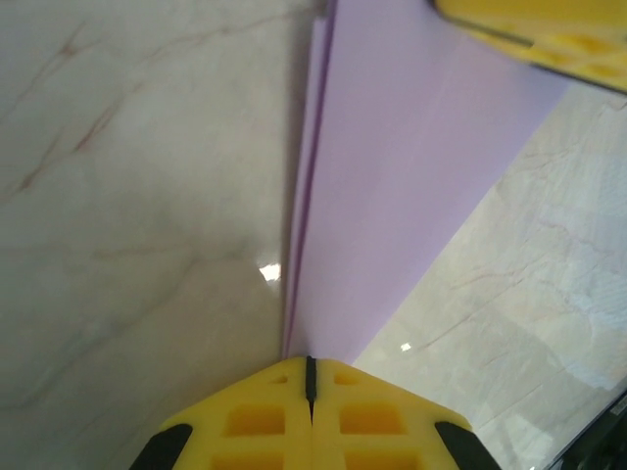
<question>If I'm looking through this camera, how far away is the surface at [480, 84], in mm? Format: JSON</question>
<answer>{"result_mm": 100}</answer>
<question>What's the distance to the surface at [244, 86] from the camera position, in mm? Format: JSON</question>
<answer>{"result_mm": 65}</answer>
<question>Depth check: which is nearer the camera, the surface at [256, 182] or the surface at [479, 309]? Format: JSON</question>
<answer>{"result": "surface at [256, 182]"}</answer>
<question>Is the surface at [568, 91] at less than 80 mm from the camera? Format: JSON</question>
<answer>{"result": false}</answer>
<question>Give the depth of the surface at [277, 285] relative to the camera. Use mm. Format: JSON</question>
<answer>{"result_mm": 82}</answer>
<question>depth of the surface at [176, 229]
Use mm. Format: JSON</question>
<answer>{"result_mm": 65}</answer>
